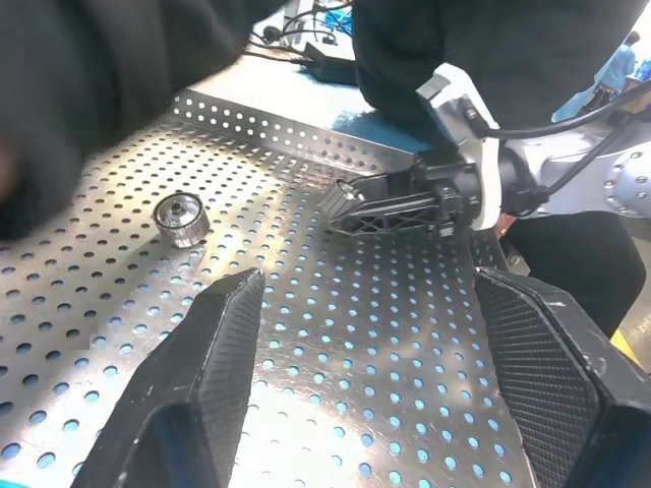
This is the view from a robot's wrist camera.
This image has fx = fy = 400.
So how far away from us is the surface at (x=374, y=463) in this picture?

The z-distance from the camera to the surface at (x=374, y=463) is 19 cm.

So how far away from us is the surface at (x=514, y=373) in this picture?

The z-distance from the camera to the surface at (x=514, y=373) is 9 cm.

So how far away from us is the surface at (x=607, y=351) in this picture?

The z-distance from the camera to the surface at (x=607, y=351) is 7 cm.

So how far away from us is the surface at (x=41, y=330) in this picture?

The z-distance from the camera to the surface at (x=41, y=330) is 21 cm.

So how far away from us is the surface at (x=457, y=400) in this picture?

The z-distance from the camera to the surface at (x=457, y=400) is 23 cm.

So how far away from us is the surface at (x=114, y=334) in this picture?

The z-distance from the camera to the surface at (x=114, y=334) is 21 cm.

